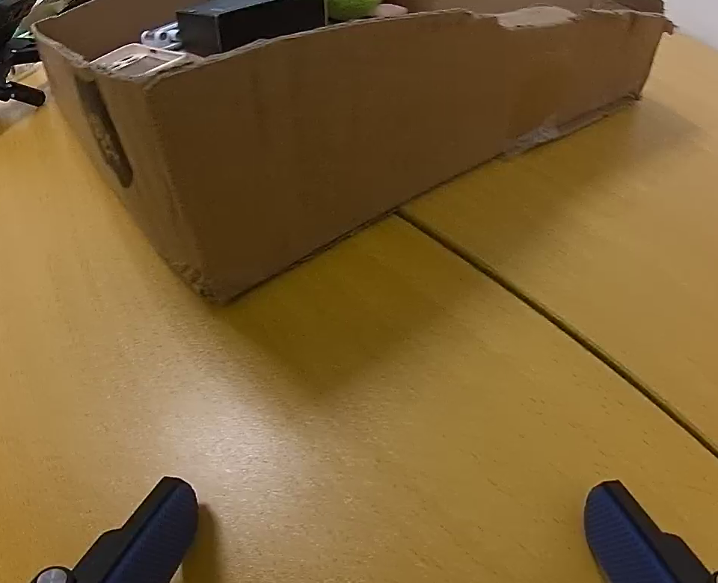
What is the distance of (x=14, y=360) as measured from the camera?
148mm

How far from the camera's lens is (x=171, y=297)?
16.4 cm

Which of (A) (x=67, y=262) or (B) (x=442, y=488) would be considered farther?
(A) (x=67, y=262)

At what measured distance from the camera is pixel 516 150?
218 mm

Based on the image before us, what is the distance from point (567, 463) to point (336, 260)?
10.6cm

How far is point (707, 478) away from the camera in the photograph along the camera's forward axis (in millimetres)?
102

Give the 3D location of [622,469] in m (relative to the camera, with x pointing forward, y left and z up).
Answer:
(0.108, -0.075, -0.049)

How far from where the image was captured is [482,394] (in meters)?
0.129

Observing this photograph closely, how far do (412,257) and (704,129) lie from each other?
0.291 metres

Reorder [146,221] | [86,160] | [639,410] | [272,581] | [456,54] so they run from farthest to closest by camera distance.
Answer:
1. [86,160]
2. [146,221]
3. [456,54]
4. [639,410]
5. [272,581]

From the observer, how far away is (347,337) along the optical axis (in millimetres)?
146

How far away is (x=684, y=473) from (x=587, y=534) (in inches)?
1.62

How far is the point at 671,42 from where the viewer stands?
0.491 m

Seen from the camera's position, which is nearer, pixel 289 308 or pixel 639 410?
pixel 639 410

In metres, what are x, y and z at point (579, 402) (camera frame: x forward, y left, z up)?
(0.125, -0.066, -0.032)

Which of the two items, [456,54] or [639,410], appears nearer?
[639,410]

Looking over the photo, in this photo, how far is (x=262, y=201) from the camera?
13.8 cm

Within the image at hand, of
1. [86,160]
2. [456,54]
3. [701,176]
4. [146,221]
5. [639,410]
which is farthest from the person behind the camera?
[86,160]

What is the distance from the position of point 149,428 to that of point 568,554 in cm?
12.6

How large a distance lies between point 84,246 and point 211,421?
0.126 metres

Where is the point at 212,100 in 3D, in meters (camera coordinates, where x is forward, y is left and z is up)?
(0.104, 0.036, 0.048)

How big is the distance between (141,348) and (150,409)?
0.026m

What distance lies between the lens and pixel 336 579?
0.095 meters
